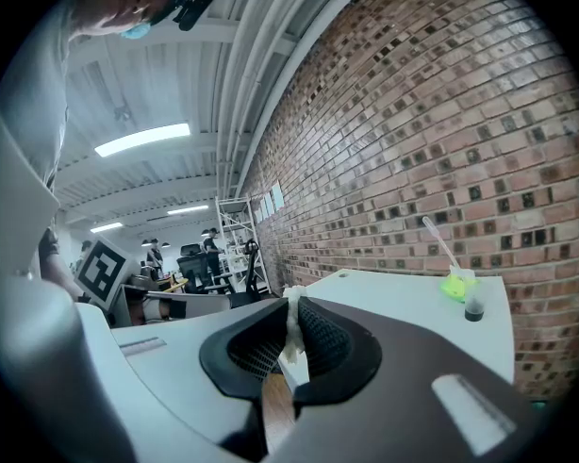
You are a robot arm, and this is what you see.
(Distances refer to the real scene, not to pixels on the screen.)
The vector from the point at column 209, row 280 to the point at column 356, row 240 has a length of 2.50 metres.
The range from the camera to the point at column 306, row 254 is 1.27 metres.
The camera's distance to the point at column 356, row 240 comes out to 0.75 metres.
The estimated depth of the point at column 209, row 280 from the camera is 2.28 metres.
